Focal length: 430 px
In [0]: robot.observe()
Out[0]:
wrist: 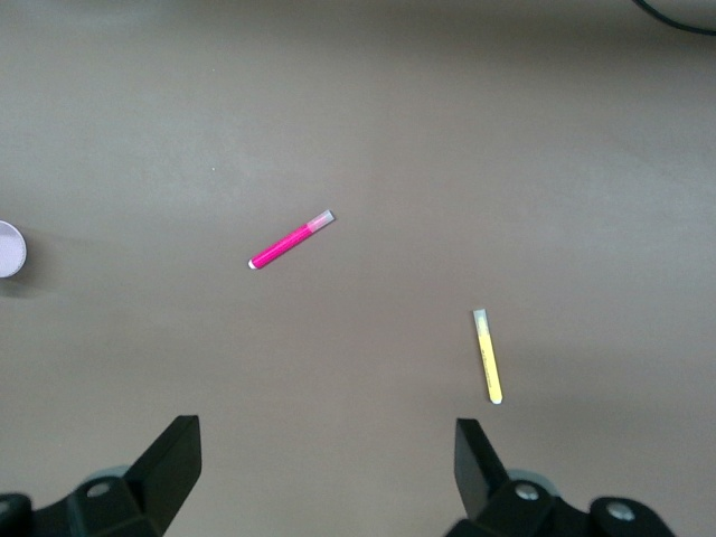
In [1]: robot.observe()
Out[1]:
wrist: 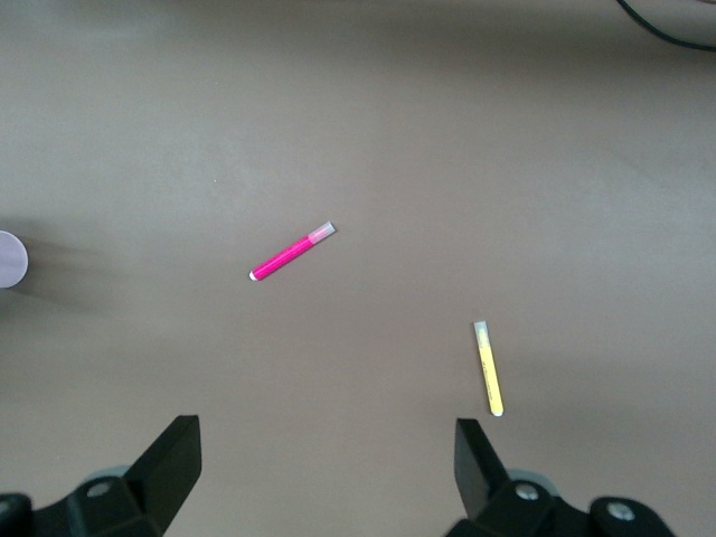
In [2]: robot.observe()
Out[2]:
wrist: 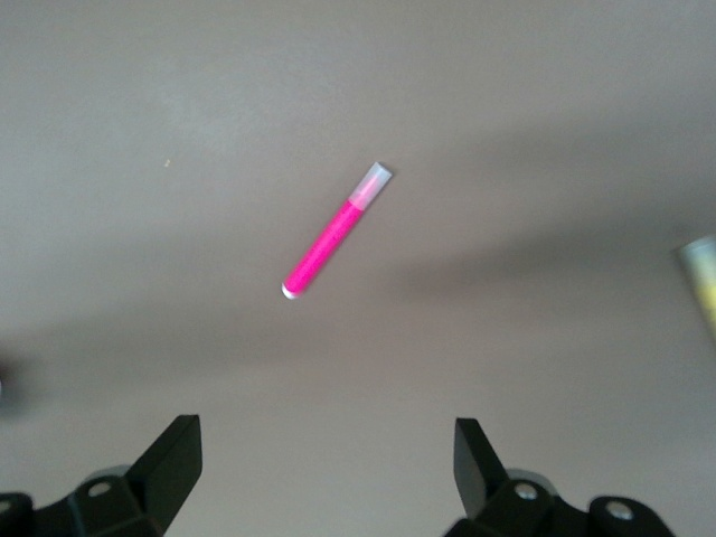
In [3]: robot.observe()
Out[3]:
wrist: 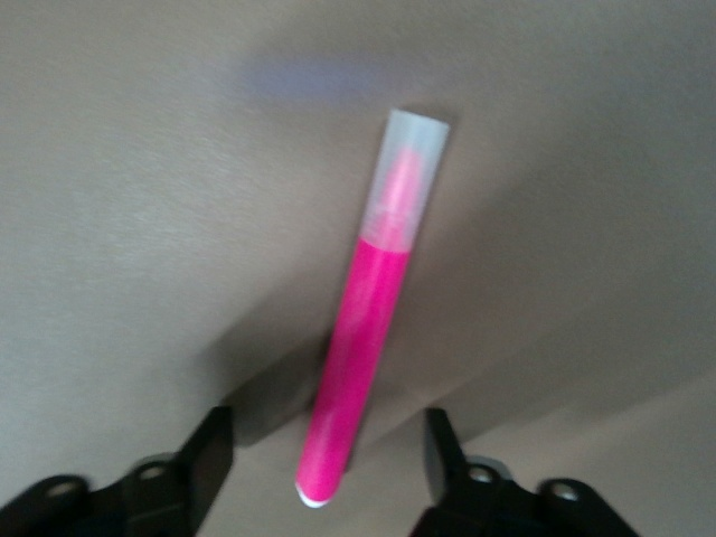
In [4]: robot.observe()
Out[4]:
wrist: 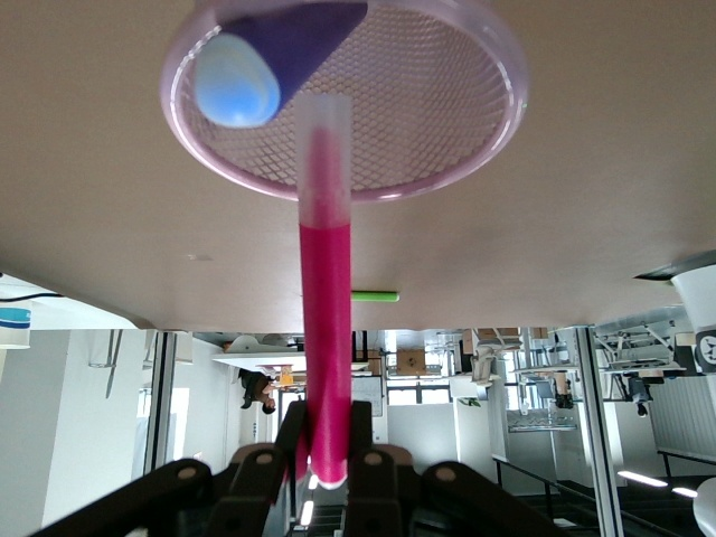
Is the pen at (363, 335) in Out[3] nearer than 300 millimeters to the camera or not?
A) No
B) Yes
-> B
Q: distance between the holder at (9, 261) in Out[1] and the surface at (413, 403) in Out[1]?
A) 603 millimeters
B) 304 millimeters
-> A
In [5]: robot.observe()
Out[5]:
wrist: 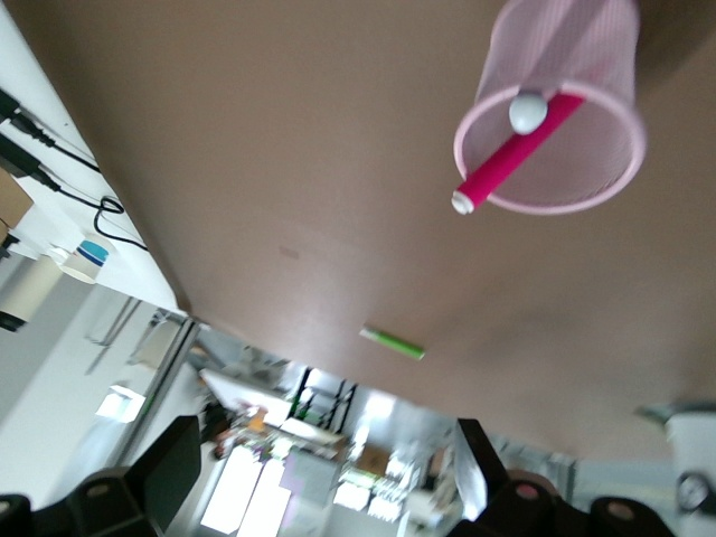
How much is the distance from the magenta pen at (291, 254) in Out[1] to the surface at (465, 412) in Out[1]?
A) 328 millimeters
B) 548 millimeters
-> A
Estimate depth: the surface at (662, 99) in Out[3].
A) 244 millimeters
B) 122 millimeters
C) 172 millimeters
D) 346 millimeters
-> B
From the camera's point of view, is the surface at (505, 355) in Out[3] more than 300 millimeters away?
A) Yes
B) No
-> B
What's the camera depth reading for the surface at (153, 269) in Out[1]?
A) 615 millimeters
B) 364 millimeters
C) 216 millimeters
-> A
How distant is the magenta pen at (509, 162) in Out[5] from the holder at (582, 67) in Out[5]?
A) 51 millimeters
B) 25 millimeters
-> A
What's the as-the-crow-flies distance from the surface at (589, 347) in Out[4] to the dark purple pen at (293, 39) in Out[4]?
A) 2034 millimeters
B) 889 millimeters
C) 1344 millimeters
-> C
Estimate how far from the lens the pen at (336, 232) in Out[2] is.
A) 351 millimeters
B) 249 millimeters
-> A
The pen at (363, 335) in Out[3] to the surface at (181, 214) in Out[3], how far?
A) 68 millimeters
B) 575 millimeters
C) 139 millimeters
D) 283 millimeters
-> A
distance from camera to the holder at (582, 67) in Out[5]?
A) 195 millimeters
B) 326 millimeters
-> A
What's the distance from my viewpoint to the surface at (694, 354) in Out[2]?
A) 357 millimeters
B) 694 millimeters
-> A
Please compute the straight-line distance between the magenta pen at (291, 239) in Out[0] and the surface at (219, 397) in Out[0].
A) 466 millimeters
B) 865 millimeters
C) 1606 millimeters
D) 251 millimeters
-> D
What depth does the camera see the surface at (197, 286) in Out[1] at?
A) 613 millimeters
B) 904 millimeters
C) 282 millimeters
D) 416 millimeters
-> A
